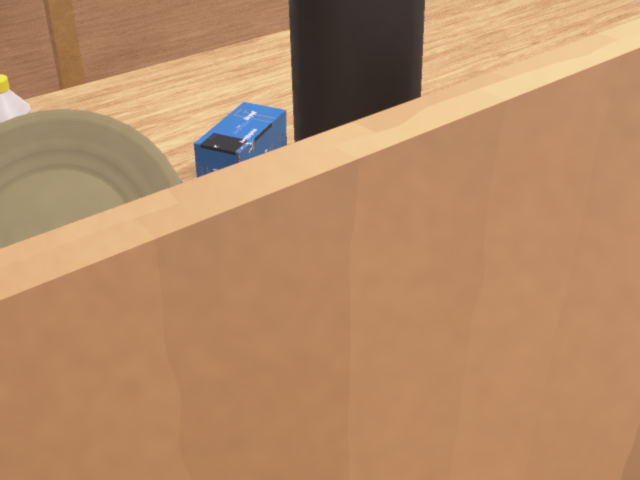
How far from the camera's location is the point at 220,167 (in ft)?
3.255

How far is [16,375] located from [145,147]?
1.645 feet

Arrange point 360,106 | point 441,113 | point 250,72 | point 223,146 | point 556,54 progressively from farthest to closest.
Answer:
point 250,72, point 223,146, point 360,106, point 556,54, point 441,113

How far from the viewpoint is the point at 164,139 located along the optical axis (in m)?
1.156

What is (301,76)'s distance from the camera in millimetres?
342

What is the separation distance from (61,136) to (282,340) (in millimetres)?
499

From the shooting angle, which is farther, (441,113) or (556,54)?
(556,54)

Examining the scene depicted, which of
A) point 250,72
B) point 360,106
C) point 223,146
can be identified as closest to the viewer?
point 360,106

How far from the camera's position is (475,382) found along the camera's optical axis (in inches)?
13.95

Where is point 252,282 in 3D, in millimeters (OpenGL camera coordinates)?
(-20, -12, -231)

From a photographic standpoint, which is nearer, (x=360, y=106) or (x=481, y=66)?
(x=360, y=106)

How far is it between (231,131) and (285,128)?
0.313ft

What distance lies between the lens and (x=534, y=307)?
0.358 metres

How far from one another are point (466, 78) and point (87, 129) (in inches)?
32.34

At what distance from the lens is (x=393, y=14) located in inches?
12.60

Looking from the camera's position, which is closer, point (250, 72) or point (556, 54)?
point (556, 54)

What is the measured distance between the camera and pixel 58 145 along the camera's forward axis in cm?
68.7

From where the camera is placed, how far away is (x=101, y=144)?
2.242 feet

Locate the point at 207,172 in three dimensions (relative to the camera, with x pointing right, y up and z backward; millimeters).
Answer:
(-142, 85, -1005)

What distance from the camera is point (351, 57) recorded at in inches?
12.80

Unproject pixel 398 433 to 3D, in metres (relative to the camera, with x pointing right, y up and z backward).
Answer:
(0.033, -0.080, -0.330)

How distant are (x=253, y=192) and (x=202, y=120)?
101.6cm

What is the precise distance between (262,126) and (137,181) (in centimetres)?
37.5
